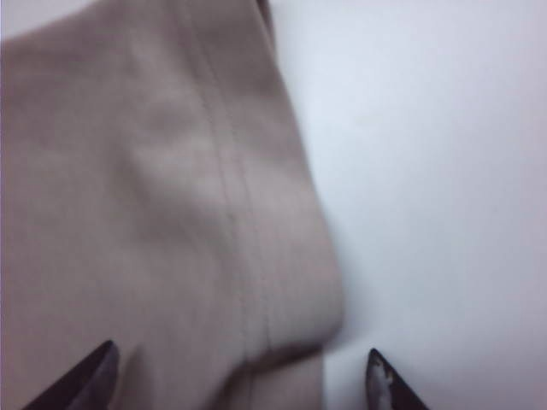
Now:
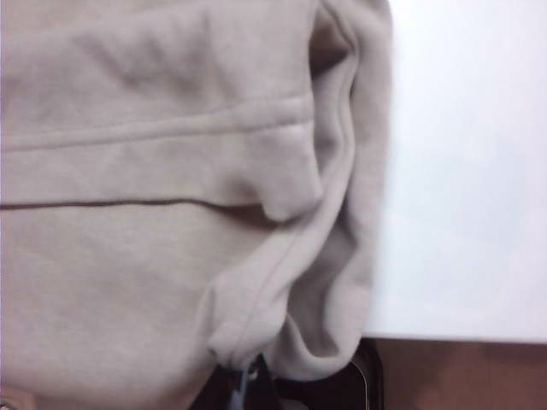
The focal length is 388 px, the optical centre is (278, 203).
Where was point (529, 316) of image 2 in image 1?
out of view
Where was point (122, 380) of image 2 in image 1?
out of view
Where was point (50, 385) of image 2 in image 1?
out of view
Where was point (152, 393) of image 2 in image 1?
out of view
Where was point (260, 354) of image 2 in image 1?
on the gripper
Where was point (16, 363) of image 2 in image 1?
out of view
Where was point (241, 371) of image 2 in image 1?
on the gripper
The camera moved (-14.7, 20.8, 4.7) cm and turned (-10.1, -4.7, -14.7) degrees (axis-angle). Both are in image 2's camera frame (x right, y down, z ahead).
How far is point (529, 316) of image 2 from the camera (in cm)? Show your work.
Match in image 1: out of view, so can't triangulate
Depth by eye ≈ 10.4 cm
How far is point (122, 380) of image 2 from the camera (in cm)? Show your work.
Match in image 1: out of view, so can't triangulate
Depth by eye ≈ 12.3 cm
